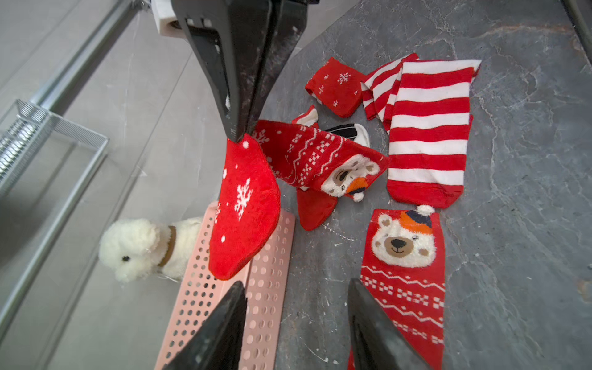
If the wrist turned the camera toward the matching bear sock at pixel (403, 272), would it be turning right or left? right
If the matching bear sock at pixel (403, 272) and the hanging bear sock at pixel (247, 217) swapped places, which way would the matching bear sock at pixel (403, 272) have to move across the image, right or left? left
